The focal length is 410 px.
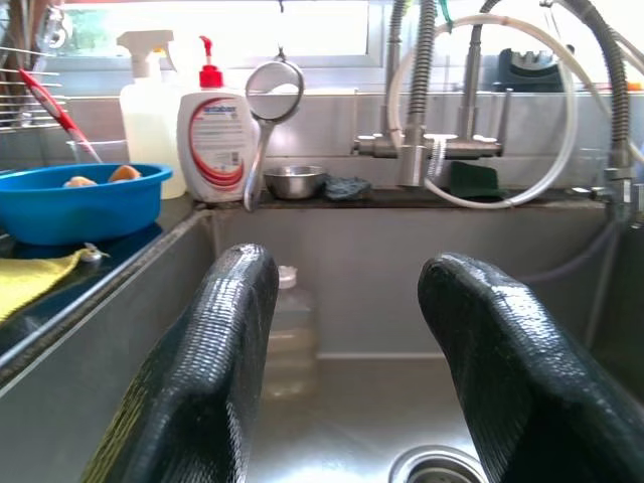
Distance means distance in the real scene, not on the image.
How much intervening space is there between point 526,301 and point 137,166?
451 millimetres

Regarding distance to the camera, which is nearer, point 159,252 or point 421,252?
point 159,252

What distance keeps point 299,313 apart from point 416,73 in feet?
0.931

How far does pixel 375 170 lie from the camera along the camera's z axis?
529 millimetres

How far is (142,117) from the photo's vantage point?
0.479m

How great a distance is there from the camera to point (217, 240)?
50.2 cm

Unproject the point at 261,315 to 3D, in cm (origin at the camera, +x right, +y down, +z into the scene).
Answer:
(-1.3, 1.6, 8.4)

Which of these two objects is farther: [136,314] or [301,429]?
[301,429]

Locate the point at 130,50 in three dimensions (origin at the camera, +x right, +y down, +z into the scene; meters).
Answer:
(-0.230, -0.221, 0.475)

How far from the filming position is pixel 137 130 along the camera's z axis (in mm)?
483

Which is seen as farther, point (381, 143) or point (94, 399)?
point (381, 143)

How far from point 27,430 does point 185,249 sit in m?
0.232

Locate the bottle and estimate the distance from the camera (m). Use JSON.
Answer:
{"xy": [287, 333], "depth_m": 0.471}

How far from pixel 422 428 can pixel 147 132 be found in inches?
18.33

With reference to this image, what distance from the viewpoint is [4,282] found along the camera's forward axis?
0.267 metres

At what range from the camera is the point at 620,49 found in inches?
13.90

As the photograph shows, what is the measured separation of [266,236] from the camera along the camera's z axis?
1.651ft

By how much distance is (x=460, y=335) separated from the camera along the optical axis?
0.272ft
